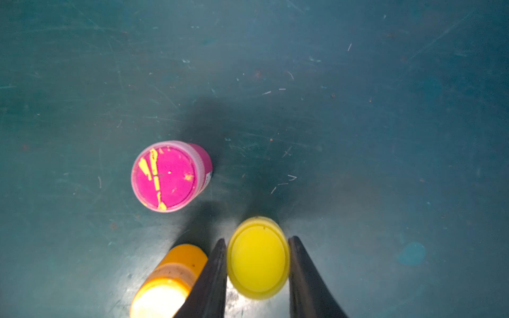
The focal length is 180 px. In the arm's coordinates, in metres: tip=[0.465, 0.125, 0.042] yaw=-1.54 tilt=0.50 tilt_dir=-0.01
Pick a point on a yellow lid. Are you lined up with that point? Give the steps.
Yellow lid: at (257, 257)
Where the gripper would land: (255, 251)
Gap right in the image ~ 0.001 m
Gap up in the image ~ 0.001 m
Image right, in the arm's axes = (cos(yaw), sin(yaw)) = (cos(-1.54), sin(-1.54)) = (0.031, -1.000)
Image up, in the arm's axes = (-sin(yaw), cos(yaw)) = (1.000, 0.031)
Move = gap right * image right + gap up * image up = 0.001 * (0.031, -1.000) + 0.001 * (1.000, 0.031) = (0.001, -0.001) m
Goal = tip + move = (0.465, 0.125) + (0.001, -0.001) = (0.466, 0.124) m
Distance to move = sqrt(0.001**2 + (-0.001)**2) = 0.001 m
Lined up (within 0.02 m)? 0.001 < 0.02, so yes
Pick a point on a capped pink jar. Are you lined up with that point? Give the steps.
Capped pink jar: at (167, 176)
Where the gripper would land: (255, 251)
Gap right in the image ~ -0.045 m
Gap up in the image ~ 0.037 m
Image right, in the arm's axes = (cos(yaw), sin(yaw)) = (cos(-1.54), sin(-1.54)) = (0.031, -1.000)
Image up, in the arm's axes = (-sin(yaw), cos(yaw)) = (1.000, 0.031)
Move = gap right * image right + gap up * image up = -0.045 * (0.031, -1.000) + 0.037 * (1.000, 0.031) = (0.036, 0.046) m
Goal = tip + move = (0.465, 0.125) + (0.036, 0.046) = (0.501, 0.171) m
Distance to move = sqrt(0.036**2 + 0.046**2) = 0.058 m
Lined up (within 0.02 m)? 0.058 >= 0.02, so no
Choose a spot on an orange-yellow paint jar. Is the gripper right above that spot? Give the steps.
Orange-yellow paint jar: at (171, 275)
Where the gripper would land: (255, 251)
Gap right in the image ~ -0.043 m
Gap up in the image ~ -0.011 m
Image right, in the arm's axes = (cos(yaw), sin(yaw)) = (cos(-1.54), sin(-1.54)) = (0.031, -1.000)
Image up, in the arm's axes = (-sin(yaw), cos(yaw)) = (1.000, 0.031)
Move = gap right * image right + gap up * image up = -0.043 * (0.031, -1.000) + (-0.011) * (1.000, 0.031) = (-0.012, 0.043) m
Goal = tip + move = (0.465, 0.125) + (-0.012, 0.043) = (0.453, 0.168) m
Distance to move = sqrt((-0.012)**2 + 0.043**2) = 0.045 m
Lined up (within 0.02 m)? 0.045 >= 0.02, so no
